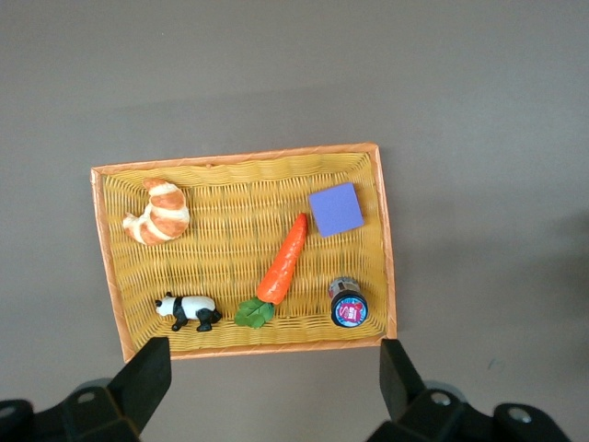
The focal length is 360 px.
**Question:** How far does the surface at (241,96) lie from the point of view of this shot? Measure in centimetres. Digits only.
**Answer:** 53.3

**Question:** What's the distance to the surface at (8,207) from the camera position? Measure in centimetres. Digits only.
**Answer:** 55.4

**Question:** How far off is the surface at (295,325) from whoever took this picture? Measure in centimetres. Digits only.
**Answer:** 55.1

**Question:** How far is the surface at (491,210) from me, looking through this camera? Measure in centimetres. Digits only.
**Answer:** 54.6

